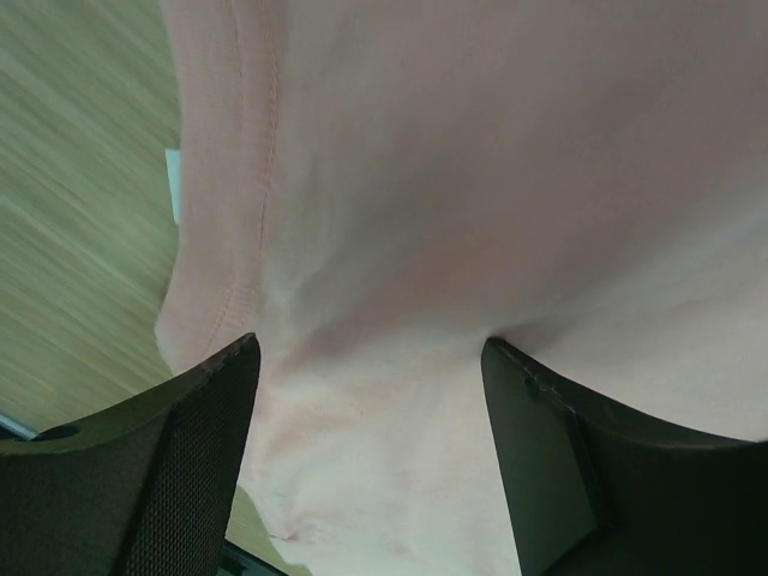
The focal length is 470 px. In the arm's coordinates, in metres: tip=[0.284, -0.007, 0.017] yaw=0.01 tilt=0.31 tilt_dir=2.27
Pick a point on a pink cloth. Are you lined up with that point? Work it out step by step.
Pink cloth: at (423, 179)
Spot straight below the gripper: (379, 332)
Error right in the picture ≈ 0.012 m
Error up in the picture ≈ 0.056 m
Picture right, in the arm's axes = (cos(yaw), sin(yaw)) = (cos(0.01), sin(0.01)) = (1.000, 0.010)
Picture up, in the arm's axes = (-sin(yaw), cos(yaw)) = (-0.010, 1.000)
Move = error right × picture right + error up × picture up = 0.012 × (1.000, 0.010) + 0.056 × (-0.010, 1.000) = (0.011, 0.056) m
New position = tip + move = (0.284, -0.007) + (0.011, 0.056) = (0.295, 0.049) m
Distance to move = √(0.011² + 0.056²) = 0.057 m
Lined up (within 0.02 m)? 0.057 ≥ 0.02, so no
